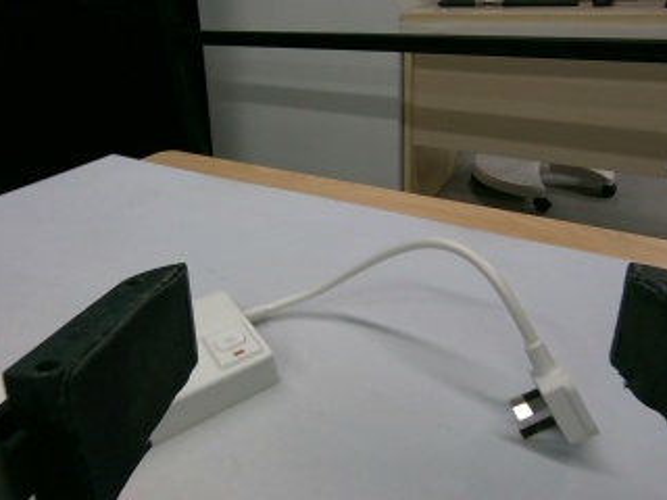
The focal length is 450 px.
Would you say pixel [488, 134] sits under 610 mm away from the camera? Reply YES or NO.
NO
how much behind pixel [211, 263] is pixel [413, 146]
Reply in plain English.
Pixel [413, 146] is farther by 1154 mm.
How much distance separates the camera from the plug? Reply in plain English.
224 mm from the camera.
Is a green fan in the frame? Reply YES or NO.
NO
